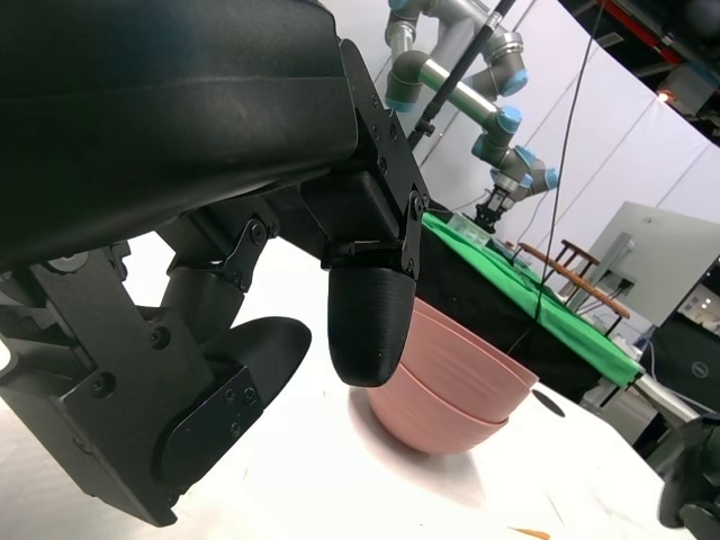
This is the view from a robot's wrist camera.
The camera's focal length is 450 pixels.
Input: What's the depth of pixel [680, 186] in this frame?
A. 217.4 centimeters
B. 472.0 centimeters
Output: A
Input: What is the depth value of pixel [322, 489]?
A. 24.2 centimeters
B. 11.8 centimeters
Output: A
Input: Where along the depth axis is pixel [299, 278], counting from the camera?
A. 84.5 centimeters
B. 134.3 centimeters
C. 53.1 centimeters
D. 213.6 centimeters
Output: C
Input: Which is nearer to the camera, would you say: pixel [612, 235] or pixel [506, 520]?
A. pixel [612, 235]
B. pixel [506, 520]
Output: B
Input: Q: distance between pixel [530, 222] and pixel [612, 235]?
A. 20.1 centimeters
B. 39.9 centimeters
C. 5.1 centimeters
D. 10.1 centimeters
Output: B
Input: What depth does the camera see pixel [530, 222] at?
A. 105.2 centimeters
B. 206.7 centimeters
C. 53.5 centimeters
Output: B
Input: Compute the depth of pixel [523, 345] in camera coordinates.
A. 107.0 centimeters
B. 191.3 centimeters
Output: A
